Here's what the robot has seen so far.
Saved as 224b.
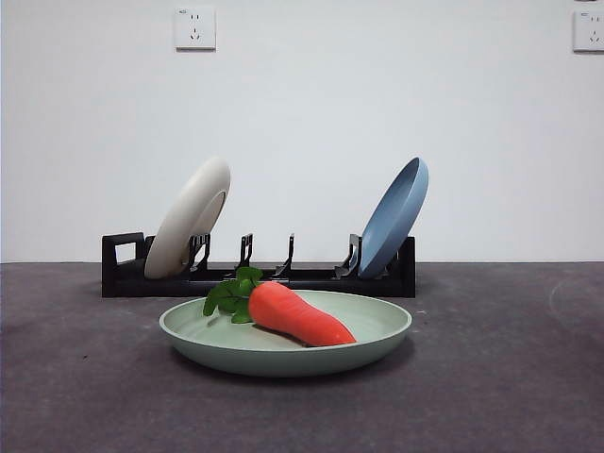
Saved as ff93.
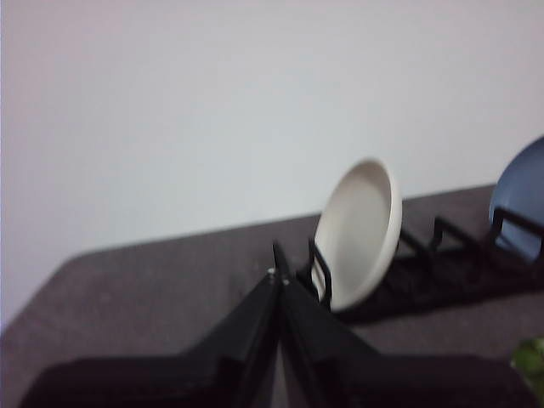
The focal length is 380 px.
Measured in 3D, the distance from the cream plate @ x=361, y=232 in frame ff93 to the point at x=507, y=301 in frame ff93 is 19 cm.
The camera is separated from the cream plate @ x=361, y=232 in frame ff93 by 50 cm.
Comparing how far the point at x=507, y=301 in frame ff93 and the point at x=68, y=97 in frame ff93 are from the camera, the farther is the point at x=68, y=97 in frame ff93.
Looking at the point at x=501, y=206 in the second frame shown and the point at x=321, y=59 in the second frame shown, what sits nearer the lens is the point at x=501, y=206 in the second frame shown.
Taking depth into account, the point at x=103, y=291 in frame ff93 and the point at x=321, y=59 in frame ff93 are 57 cm apart.
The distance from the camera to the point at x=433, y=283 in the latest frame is 52 cm.
